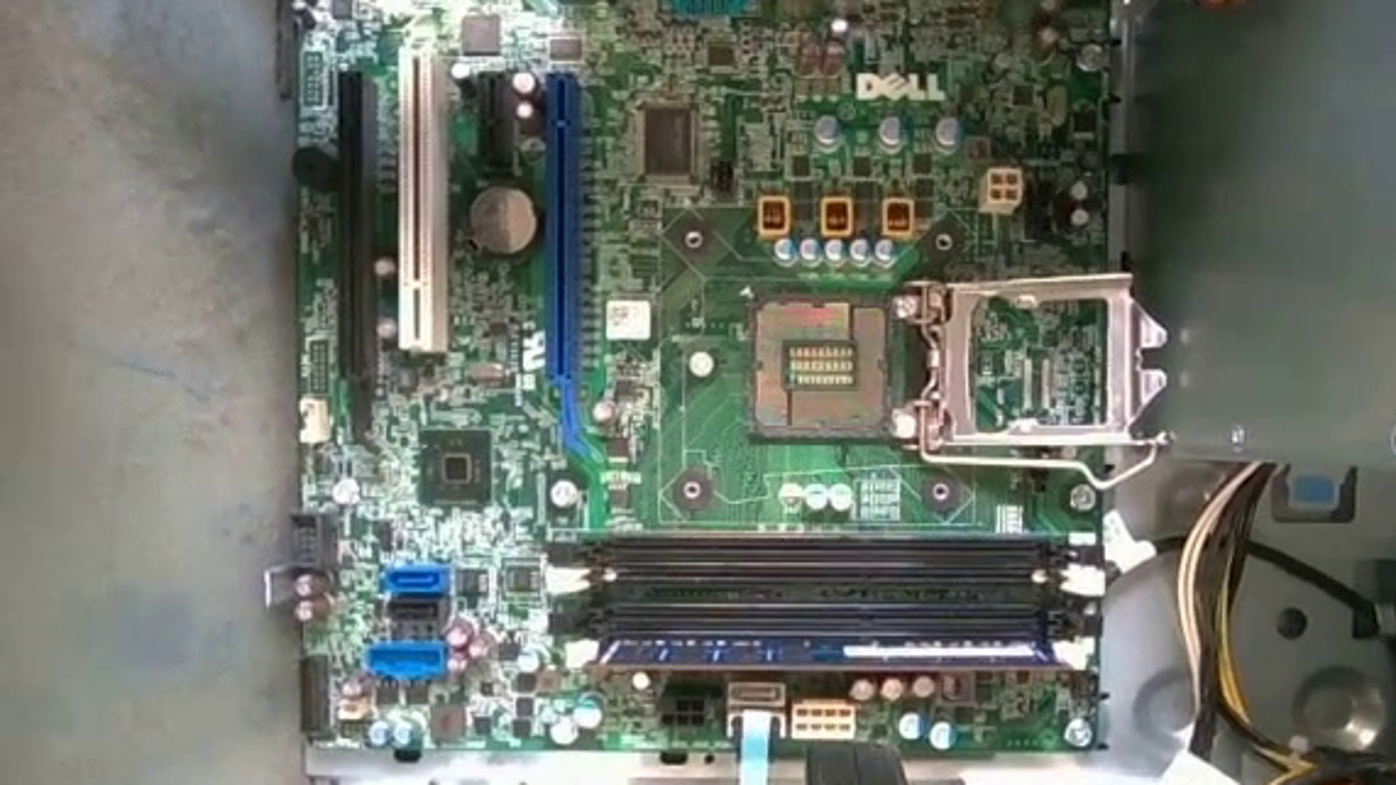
Q1. width of the square CPU socket located at (x=817, y=348)?
A1. 1.5 in.

Q2. Find the distance between the square CPU socket located at (x=817, y=348) and the motherboard located at (x=639, y=233).
A2. 2.5 in.

Q3. How far is the square CPU socket located at (x=817, y=348) from where the picture was taken?
A3. 11.5 in.

